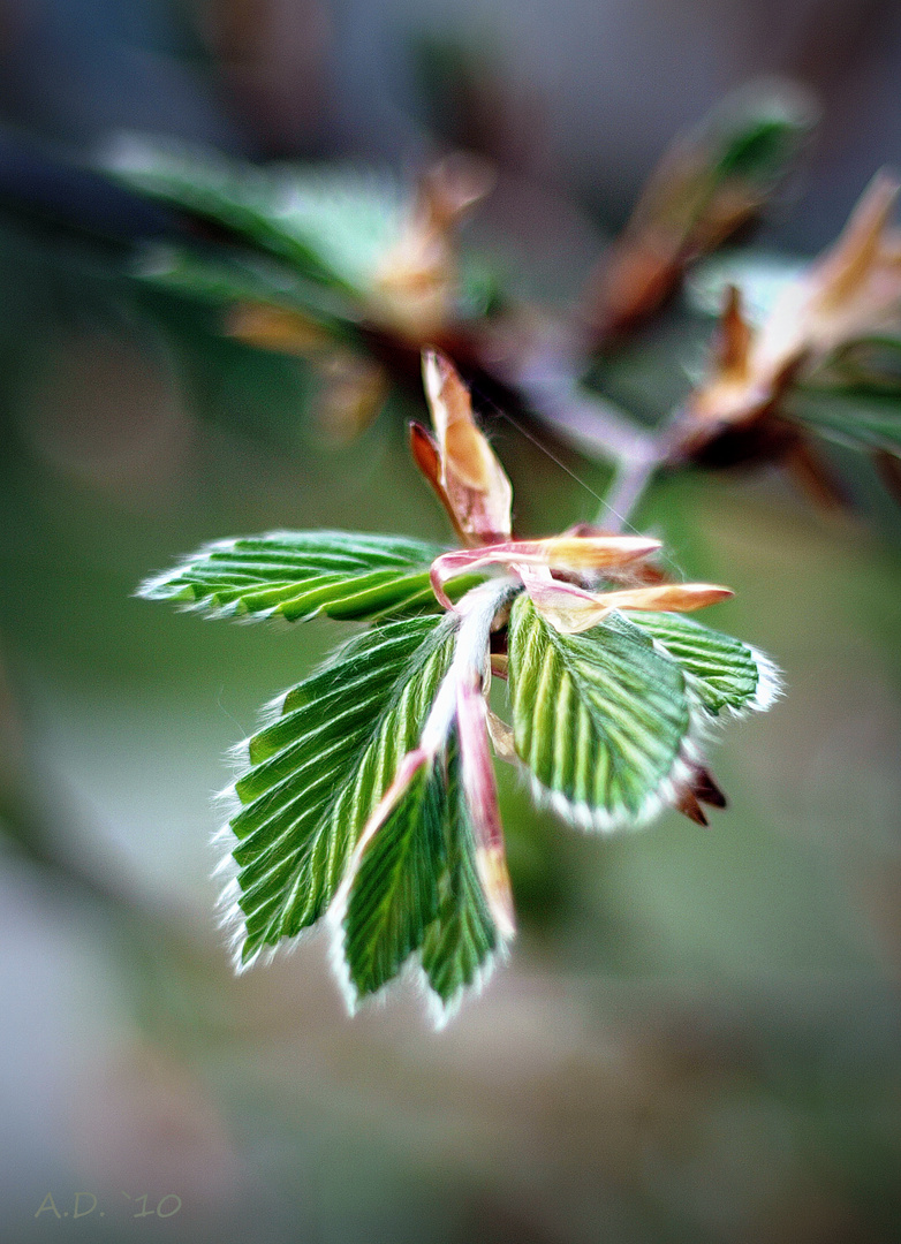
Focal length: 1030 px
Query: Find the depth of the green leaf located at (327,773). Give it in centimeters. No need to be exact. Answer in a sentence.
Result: From the viewpoint of this photo, the green leaf located at (327,773) is 6 centimeters away.
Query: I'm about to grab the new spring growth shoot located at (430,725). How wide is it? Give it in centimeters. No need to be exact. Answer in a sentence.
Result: From the image, the width of the new spring growth shoot located at (430,725) is estimated at 3 centimeters.
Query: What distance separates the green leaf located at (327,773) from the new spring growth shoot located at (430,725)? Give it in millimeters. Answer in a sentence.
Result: The direct distance between the green leaf located at (327,773) and the new spring growth shoot located at (430,725) works out to 8 millimeters.
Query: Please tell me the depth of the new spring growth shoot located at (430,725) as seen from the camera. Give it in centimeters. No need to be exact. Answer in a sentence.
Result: Relative to the camera, the new spring growth shoot located at (430,725) sits at a depth of 6 centimeters.
